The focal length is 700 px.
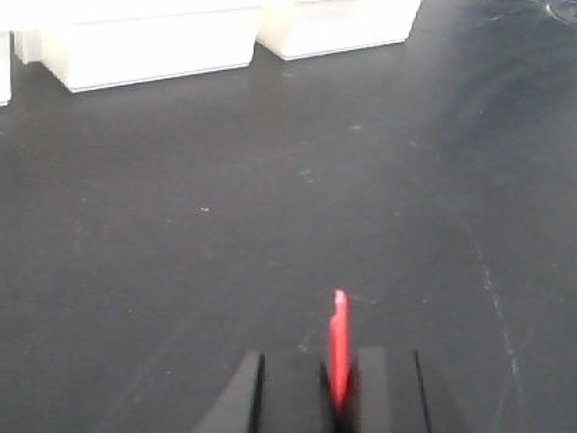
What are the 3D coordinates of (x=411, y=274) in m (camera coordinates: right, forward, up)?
(0.058, 0.328, -0.027)

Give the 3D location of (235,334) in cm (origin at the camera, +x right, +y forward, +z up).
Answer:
(-2.1, 28.3, -4.7)

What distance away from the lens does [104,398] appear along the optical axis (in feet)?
0.823

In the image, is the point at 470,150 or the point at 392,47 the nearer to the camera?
the point at 470,150

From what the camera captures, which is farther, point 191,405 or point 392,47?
point 392,47

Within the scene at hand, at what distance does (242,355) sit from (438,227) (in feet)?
0.459

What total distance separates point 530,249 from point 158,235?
0.614 feet

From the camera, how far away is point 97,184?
35.7cm

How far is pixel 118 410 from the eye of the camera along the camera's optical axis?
0.247 meters

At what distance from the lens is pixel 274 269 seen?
0.319 m

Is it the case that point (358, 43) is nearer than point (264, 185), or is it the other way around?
point (264, 185)

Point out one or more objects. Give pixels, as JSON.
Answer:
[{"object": "red spoon", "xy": [339, 336]}]

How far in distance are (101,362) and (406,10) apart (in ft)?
1.308

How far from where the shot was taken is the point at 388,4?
0.538m

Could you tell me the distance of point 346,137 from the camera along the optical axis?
0.433 meters

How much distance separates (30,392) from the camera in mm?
249

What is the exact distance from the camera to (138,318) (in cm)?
28.4

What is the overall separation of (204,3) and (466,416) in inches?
11.32
